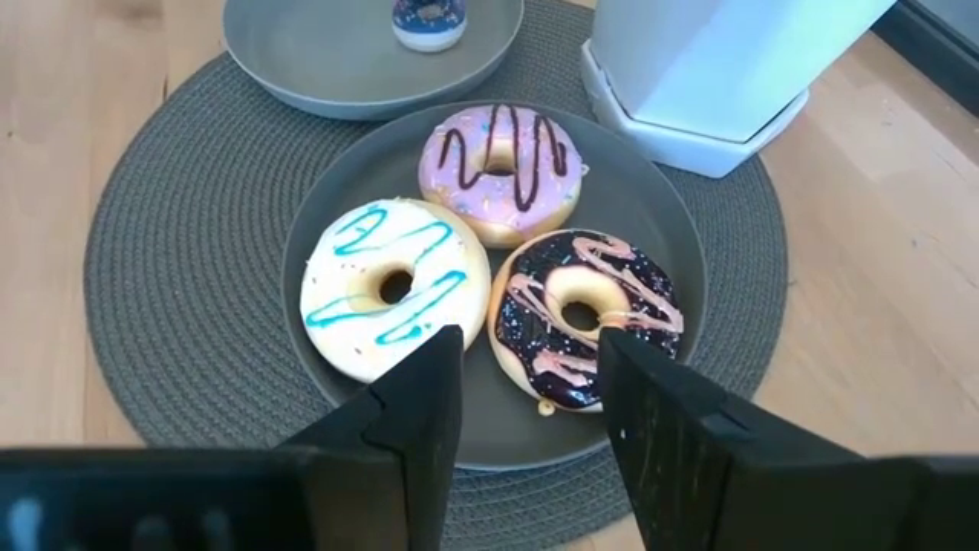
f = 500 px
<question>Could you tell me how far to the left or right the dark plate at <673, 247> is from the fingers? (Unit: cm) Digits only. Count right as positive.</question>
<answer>8.4</answer>
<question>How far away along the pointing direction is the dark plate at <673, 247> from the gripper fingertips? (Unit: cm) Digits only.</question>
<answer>14.9</answer>
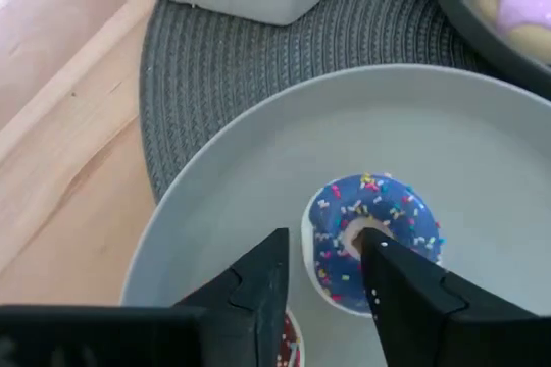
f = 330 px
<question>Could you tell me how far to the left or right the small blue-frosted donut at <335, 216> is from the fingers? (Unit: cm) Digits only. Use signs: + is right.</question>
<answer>0.6</answer>
